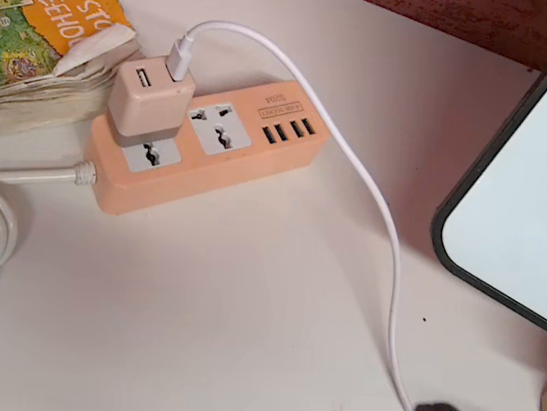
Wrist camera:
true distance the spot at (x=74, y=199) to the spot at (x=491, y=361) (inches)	11
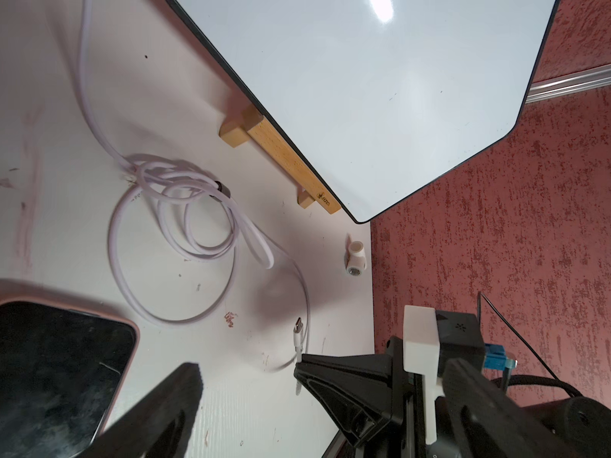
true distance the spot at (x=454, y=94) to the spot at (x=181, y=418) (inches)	14
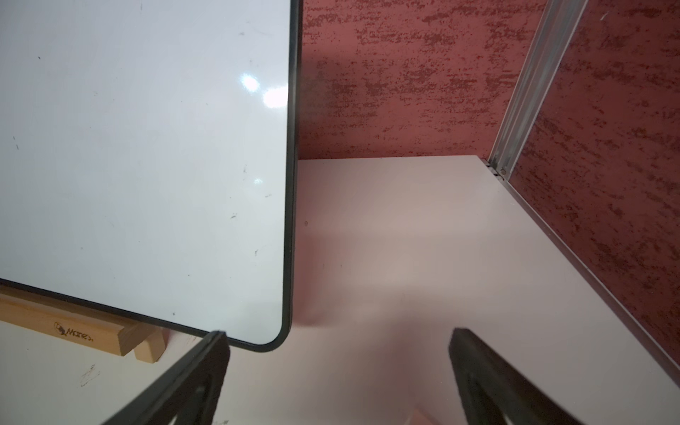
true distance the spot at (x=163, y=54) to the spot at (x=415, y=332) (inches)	11
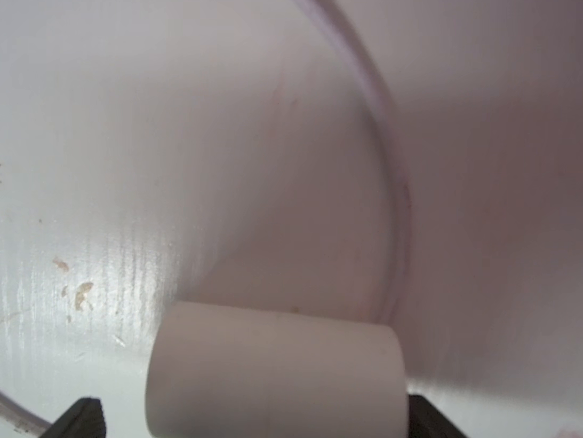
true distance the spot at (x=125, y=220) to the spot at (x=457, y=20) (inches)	4
